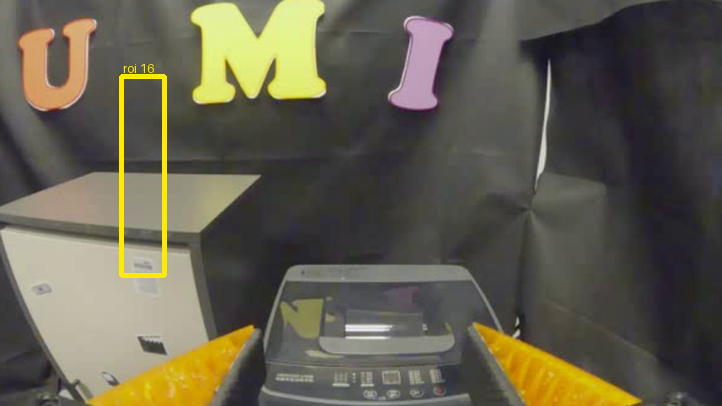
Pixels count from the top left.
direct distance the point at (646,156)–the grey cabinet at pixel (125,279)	95 cm
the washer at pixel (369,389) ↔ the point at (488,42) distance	100 cm
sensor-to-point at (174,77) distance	92 cm
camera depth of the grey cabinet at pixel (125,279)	45 cm
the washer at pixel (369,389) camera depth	48 cm
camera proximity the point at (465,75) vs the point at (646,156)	The point at (646,156)
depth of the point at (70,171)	95 cm
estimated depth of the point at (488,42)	97 cm
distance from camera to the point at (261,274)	72 cm
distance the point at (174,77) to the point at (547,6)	98 cm
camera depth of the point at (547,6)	77 cm
